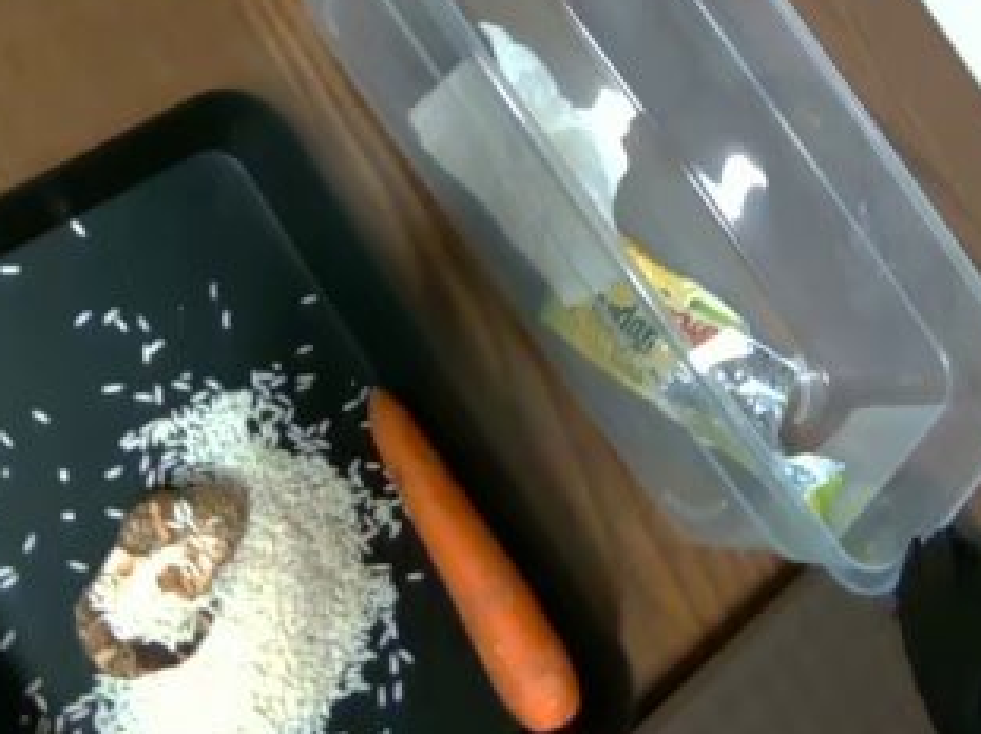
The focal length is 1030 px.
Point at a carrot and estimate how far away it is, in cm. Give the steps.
Pixel: (517, 643)
Endpoints: (391, 397), (558, 724)
Size in the image = sqrt((558 - 391)^2 + (724 - 397)^2) = 367 px
Actual size ≈ 13.0 cm
Distance = focal length * actual size / size in the image = 1030 * 13.0 / 367 = 36.5 cm
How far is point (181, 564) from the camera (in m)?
0.337
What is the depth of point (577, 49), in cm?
47.5
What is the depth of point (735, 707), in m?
0.422
